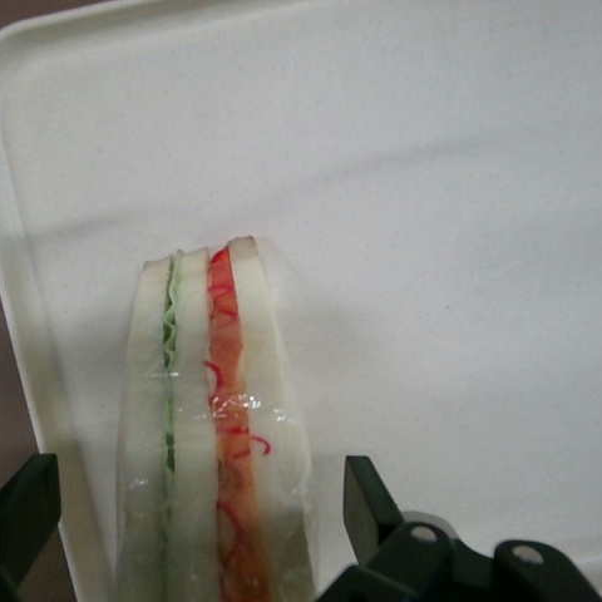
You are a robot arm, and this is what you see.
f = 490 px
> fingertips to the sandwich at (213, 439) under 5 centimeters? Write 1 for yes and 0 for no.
1
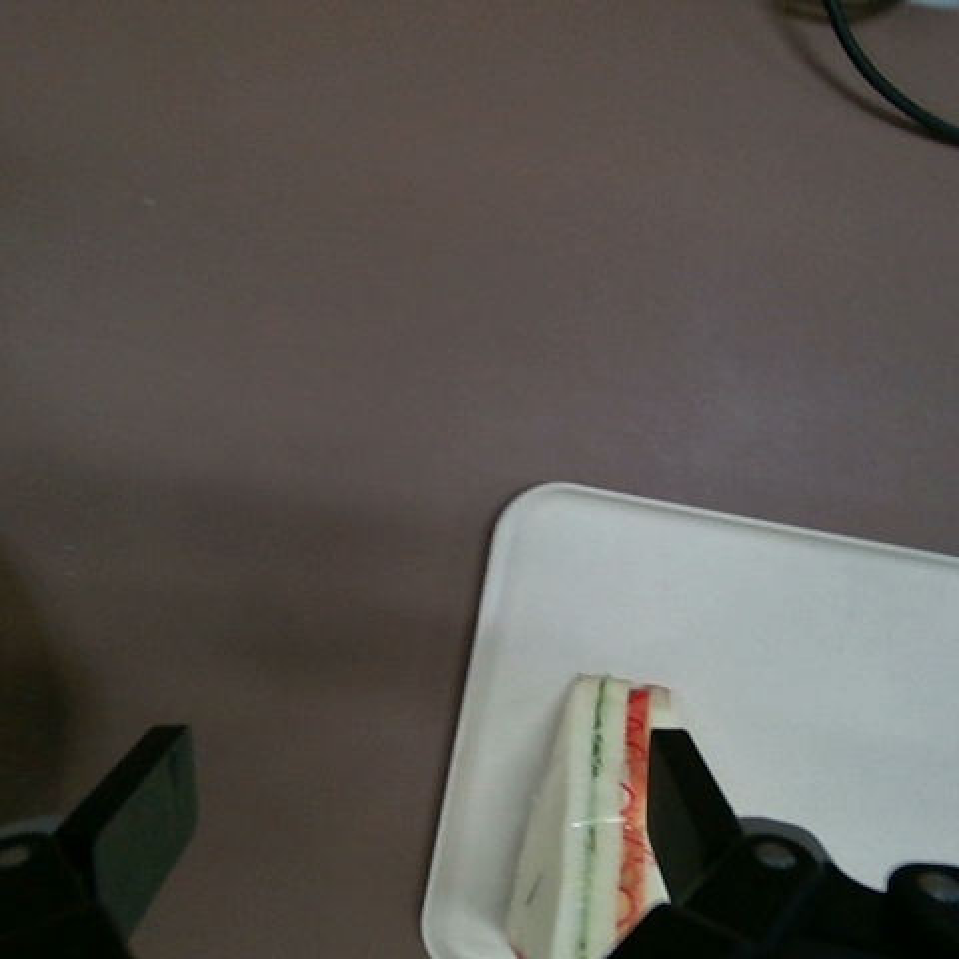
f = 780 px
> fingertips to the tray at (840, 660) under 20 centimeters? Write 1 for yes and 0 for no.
0
